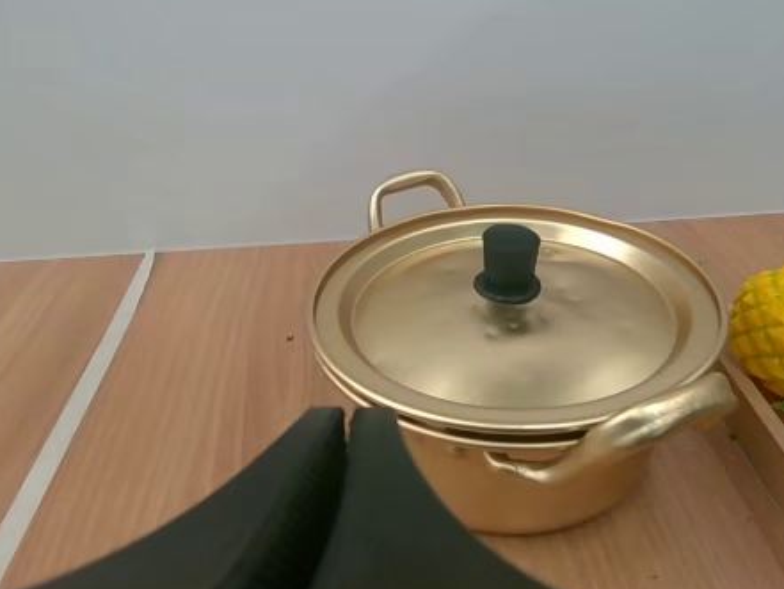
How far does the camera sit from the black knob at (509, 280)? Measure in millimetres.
277 millimetres
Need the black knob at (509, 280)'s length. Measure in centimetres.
3.1 centimetres
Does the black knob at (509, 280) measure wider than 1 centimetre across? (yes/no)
yes
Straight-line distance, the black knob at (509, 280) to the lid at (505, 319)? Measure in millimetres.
17 millimetres
